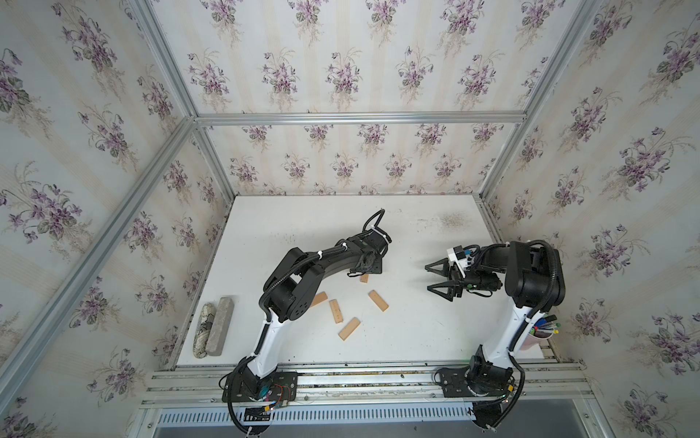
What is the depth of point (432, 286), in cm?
79.3
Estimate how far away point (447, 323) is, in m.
0.88
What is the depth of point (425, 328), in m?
0.86
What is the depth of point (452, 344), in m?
0.84
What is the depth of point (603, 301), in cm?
71.8
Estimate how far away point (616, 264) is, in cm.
68.6
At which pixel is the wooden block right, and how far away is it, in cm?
(377, 299), 91.3 cm
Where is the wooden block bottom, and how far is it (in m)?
(345, 333), 0.837 m
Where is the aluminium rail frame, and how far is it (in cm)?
(544, 385), 75.4 cm
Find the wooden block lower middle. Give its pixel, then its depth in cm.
(337, 314), 87.3 cm
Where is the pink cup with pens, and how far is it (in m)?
(543, 328), 0.768 m
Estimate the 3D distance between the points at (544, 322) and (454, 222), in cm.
49.2
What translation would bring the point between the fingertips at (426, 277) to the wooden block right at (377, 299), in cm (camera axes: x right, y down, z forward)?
-14.8, 8.8, 6.8
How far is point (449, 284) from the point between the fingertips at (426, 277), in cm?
8.8
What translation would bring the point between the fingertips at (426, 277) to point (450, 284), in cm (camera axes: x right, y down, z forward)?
4.9, 0.3, -7.5
